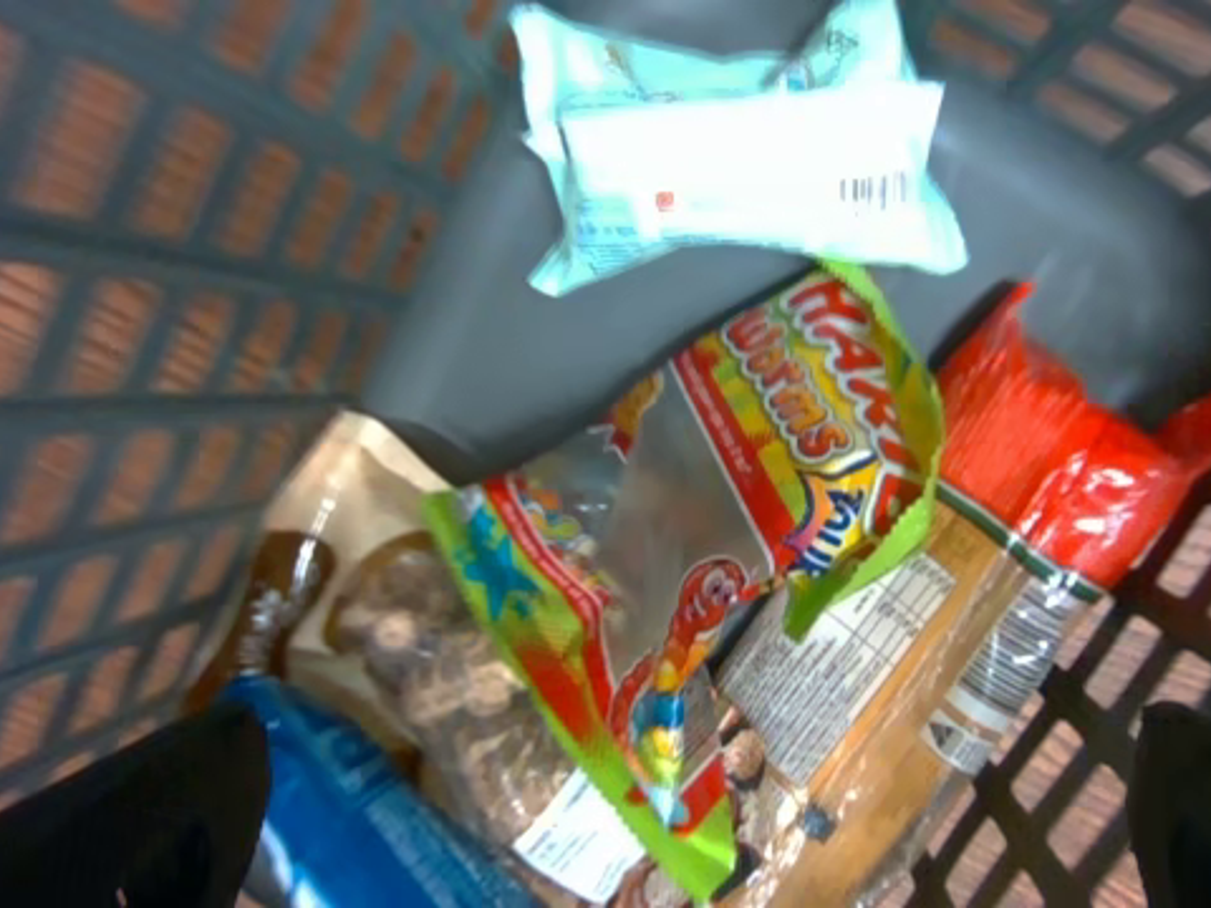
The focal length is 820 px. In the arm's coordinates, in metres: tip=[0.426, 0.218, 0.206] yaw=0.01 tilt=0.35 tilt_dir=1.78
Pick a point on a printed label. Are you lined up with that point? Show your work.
Printed label: pixel (579, 846)
Where the gripper would land: (715, 532)
Offset right in the image ~ -0.041 m
Offset up in the image ~ -0.105 m
Image right, in the arm's axes = (cos(yaw), sin(yaw)) = (cos(0.01), sin(0.01)) = (1.000, 0.010)
Image up, in the arm's axes = (-sin(yaw), cos(yaw)) = (-0.010, 1.000)
Move = offset right * image right + offset up * image up = -0.041 * (1.000, 0.010) + (-0.105) * (-0.010, 1.000) = (-0.040, -0.105) m
New position = tip + move = (0.426, 0.218) + (-0.040, -0.105) = (0.386, 0.113) m
Length of the move = sqrt((-0.040)**2 + (-0.105)**2) = 0.112 m
Lined up (within 0.02 m)? 0.112 >= 0.02, so no
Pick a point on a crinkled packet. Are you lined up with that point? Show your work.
Crinkled packet: pixel (737, 493)
Where the gripper would land: (715, 532)
Offset right in the image ~ 0.006 m
Offset up in the image ~ 0.010 m
Image right, in the arm's axes = (cos(yaw), sin(yaw)) = (cos(0.01), sin(0.01)) = (1.000, 0.010)
Image up, in the arm's axes = (-sin(yaw), cos(yaw)) = (-0.010, 1.000)
Move = offset right * image right + offset up * image up = 0.006 * (1.000, 0.010) + 0.010 * (-0.010, 1.000) = (0.006, 0.010) m
New position = tip + move = (0.426, 0.218) + (0.006, 0.010) = (0.432, 0.228) m
Length of the move = sqrt(0.006**2 + 0.010**2) = 0.012 m
Lined up (within 0.02 m)? 0.012 < 0.02, so yes
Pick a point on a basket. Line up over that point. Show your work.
Basket: pixel (170, 165)
Where the gripper would land: (715, 532)
Offset right in the image ~ -0.101 m
Offset up in the image ~ 0.080 m
Image right, in the arm's axes = (cos(yaw), sin(yaw)) = (cos(0.01), sin(0.01)) = (1.000, 0.010)
Image up, in the arm's axes = (-sin(yaw), cos(yaw)) = (-0.010, 1.000)
Move = offset right * image right + offset up * image up = -0.101 * (1.000, 0.010) + 0.080 * (-0.010, 1.000) = (-0.102, 0.079) m
New position = tip + move = (0.426, 0.218) + (-0.102, 0.079) = (0.324, 0.297) m
Length of the move = sqrt((-0.102)**2 + 0.079**2) = 0.129 m
Already lined up (within 0.02 m)? 0.129 >= 0.02, so no
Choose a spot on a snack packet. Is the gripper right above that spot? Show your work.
Snack packet: pixel (591, 71)
Where the gripper would land: (715, 532)
Offset right in the image ~ -0.036 m
Offset up in the image ~ 0.122 m
Image right, in the arm's axes = (cos(yaw), sin(yaw)) = (cos(0.01), sin(0.01)) = (1.000, 0.010)
Image up, in the arm's axes = (-sin(yaw), cos(yaw)) = (-0.010, 1.000)
Move = offset right * image right + offset up * image up = -0.036 * (1.000, 0.010) + 0.122 * (-0.010, 1.000) = (-0.037, 0.122) m
New position = tip + move = (0.426, 0.218) + (-0.037, 0.122) = (0.389, 0.340) m
Length of the move = sqrt((-0.037)**2 + 0.122**2) = 0.127 m
Lined up (within 0.02 m)? 0.127 >= 0.02, so no
